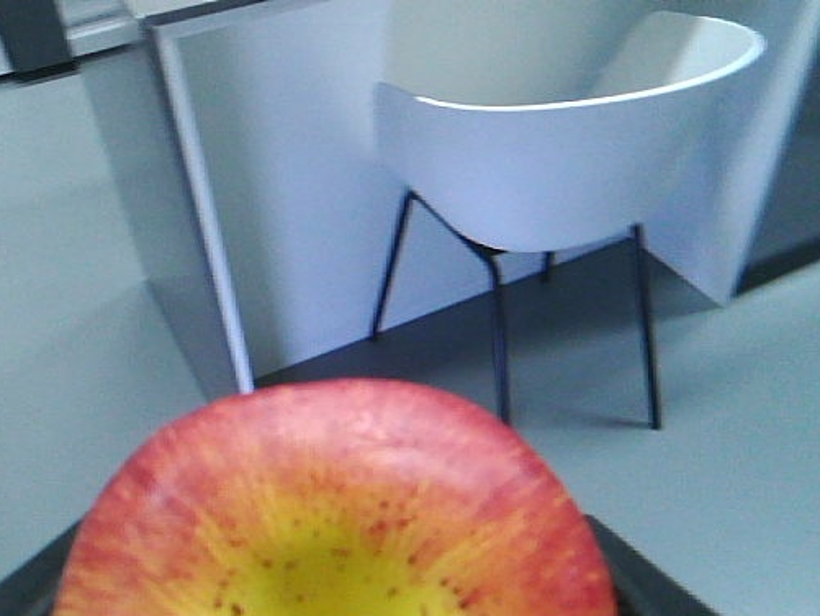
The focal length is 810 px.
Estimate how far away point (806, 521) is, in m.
1.465
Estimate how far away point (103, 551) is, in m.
0.090
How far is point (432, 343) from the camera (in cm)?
184.9
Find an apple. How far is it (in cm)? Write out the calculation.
Position in the image: (333, 590)
Edge pixels: (61, 583), (611, 583)
Size in pixels = 611 - 61 = 550 px
Real size ≈ 6.2 cm
Distance = focal length · real size / size in pixels = 810 · 6.2 / 550 = 9.1 cm
